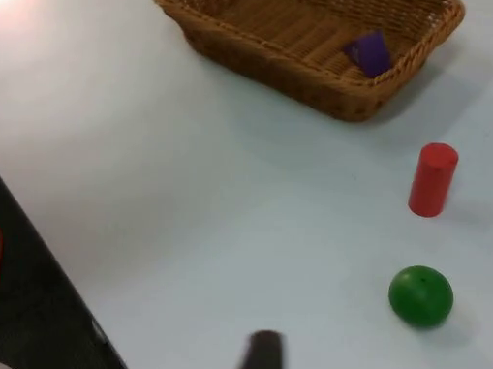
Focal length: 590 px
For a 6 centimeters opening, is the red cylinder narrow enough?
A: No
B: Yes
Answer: B
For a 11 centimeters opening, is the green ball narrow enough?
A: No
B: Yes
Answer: B
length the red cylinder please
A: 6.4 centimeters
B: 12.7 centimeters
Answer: A
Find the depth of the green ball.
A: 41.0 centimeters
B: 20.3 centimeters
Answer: A
